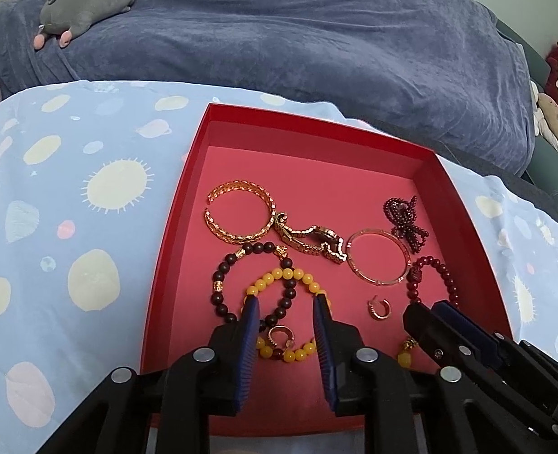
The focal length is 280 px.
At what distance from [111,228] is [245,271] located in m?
0.112

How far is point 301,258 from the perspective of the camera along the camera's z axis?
209 millimetres

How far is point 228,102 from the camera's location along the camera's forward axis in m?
0.327

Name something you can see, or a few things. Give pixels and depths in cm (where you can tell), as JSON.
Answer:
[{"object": "tray", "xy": [176, 225], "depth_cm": 16.6}, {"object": "yellow beads", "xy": [285, 275], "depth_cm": 18.6}, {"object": "ring", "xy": [281, 336]}, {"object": "watch", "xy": [314, 243], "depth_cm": 21.7}]

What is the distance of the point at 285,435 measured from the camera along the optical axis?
9.5cm

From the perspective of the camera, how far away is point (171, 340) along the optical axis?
0.153 m

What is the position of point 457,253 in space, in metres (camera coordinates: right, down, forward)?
(0.165, 0.024, 0.220)

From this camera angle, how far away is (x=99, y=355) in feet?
0.443

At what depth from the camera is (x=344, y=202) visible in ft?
0.832

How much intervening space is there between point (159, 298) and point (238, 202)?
0.380ft

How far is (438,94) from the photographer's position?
0.741m

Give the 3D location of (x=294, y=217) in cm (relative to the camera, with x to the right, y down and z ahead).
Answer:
(1.3, -0.8, 23.1)

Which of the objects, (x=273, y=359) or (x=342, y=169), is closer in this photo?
(x=273, y=359)

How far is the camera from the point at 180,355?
0.486 feet

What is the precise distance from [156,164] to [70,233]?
0.103m

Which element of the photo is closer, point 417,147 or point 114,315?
point 114,315

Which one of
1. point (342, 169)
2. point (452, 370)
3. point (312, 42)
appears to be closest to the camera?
point (452, 370)

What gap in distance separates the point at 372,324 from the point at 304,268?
2.61 inches
